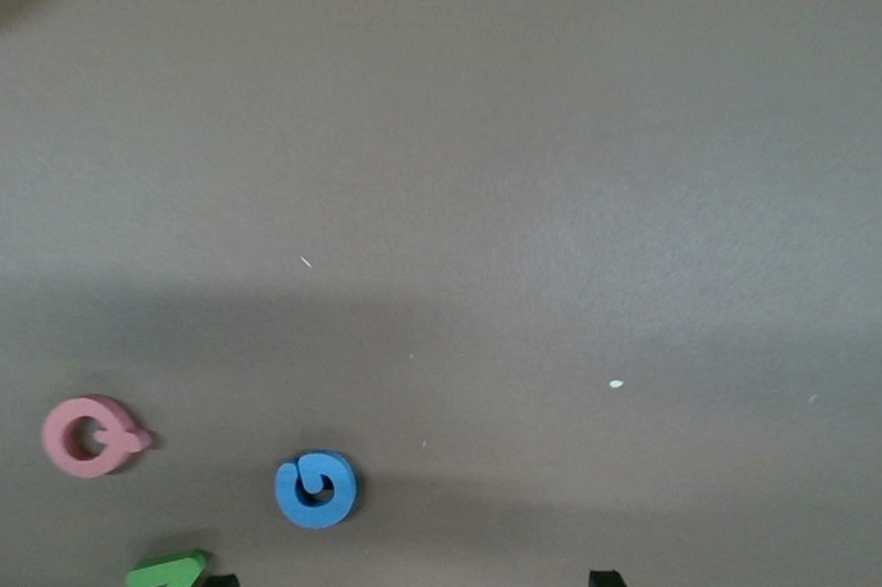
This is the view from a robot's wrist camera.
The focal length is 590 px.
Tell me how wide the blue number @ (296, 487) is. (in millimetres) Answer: Approx. 32 mm
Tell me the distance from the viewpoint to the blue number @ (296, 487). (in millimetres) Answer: Approx. 240 mm
